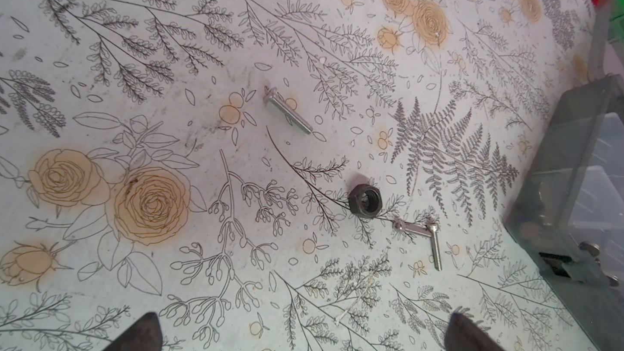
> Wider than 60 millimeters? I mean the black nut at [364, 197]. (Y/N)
N
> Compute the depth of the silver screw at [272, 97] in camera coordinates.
191 millimeters
